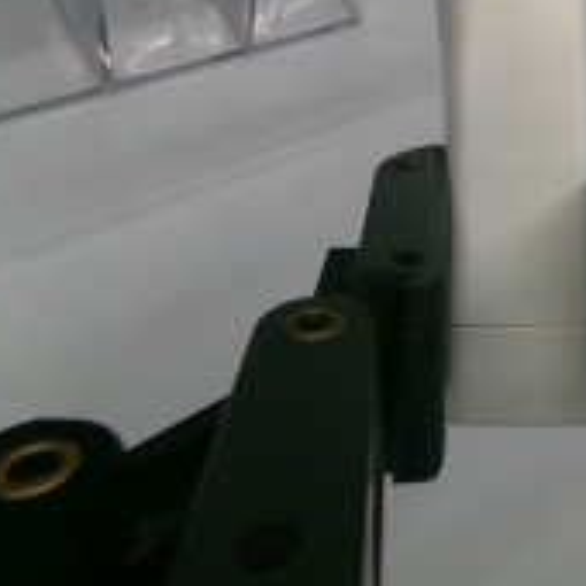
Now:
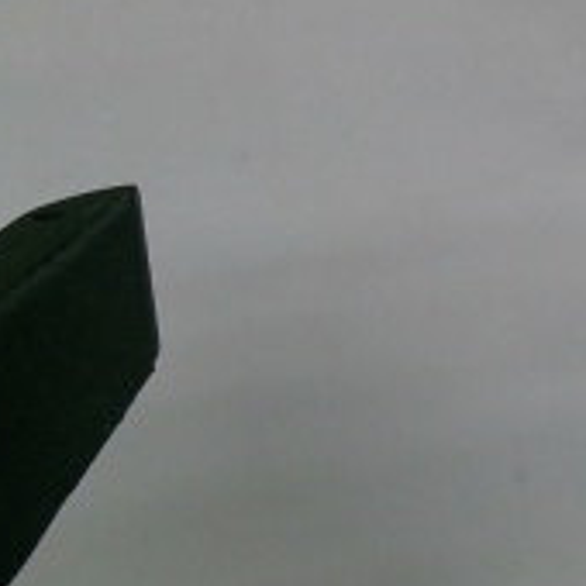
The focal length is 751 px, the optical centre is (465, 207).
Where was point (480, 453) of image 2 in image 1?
out of view
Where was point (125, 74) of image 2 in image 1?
out of view
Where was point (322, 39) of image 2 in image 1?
out of view
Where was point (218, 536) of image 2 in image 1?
out of view
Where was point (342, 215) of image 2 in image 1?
out of view
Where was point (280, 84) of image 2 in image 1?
out of view
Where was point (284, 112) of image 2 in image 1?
out of view
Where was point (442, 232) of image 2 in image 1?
out of view
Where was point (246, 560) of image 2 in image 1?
out of view
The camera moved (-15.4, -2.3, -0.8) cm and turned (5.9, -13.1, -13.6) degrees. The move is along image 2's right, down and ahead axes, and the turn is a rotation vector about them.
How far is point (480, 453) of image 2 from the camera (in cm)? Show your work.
In image 1: out of view, so can't triangulate
Depth by eye ≈ 16.5 cm
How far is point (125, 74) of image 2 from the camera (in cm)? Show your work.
In image 1: out of view, so can't triangulate
Depth by eye ≈ 20.3 cm
